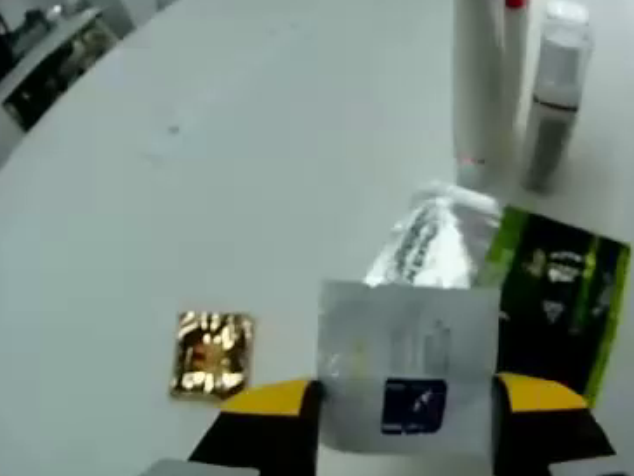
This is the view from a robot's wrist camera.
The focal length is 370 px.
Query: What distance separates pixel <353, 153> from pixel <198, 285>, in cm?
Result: 16.2 centimetres.
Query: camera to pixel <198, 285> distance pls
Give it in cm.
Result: 27.3 centimetres.
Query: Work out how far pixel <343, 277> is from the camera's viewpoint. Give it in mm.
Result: 240 millimetres.
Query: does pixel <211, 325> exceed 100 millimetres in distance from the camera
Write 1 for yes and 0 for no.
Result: 1
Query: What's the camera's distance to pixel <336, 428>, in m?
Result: 0.121 metres.
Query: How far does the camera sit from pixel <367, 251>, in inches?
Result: 9.6 inches.
